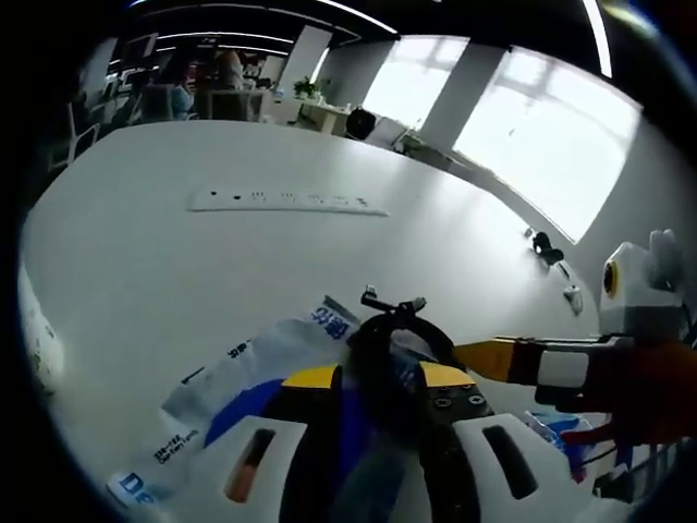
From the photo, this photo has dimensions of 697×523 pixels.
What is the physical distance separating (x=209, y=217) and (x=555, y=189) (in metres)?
2.461

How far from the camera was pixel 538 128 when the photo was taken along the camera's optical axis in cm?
153.6

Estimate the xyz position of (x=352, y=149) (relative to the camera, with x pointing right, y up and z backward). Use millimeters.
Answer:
(-59, 381, -670)

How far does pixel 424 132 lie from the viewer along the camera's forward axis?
8.775 ft

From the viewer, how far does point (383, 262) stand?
266 mm

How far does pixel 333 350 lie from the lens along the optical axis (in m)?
0.148

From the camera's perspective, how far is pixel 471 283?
0.315m

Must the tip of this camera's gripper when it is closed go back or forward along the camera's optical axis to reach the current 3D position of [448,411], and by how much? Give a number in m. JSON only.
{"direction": "back", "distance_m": 0.056}

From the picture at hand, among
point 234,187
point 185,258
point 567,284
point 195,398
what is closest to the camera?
point 195,398

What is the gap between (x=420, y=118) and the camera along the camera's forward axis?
2.695 meters

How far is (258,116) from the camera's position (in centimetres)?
124.5

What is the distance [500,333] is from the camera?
25.3 centimetres

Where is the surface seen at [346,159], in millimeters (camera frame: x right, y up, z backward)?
(-61, 281, -546)

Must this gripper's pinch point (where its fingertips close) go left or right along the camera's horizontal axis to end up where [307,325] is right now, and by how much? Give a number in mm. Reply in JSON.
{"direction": "left", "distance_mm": 41}

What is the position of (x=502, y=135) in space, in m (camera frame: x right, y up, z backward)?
(1.428, 1.439, -1.888)

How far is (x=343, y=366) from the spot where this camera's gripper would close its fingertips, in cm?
2.7

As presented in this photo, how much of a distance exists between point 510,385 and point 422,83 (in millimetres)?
3765

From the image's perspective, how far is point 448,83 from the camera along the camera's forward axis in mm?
2203

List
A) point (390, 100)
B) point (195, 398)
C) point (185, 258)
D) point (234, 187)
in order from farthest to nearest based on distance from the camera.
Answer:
point (390, 100)
point (234, 187)
point (185, 258)
point (195, 398)

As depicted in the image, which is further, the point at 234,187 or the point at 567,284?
the point at 567,284

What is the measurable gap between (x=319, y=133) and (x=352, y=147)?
0.523ft

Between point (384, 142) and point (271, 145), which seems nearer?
point (271, 145)

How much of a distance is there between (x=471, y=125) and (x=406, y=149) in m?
0.874

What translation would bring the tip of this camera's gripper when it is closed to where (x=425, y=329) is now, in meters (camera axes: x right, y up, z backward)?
(0.049, -0.001, -0.063)

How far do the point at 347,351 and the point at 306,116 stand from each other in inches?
196.74

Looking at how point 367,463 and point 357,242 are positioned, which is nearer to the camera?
point 367,463

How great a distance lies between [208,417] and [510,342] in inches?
7.07
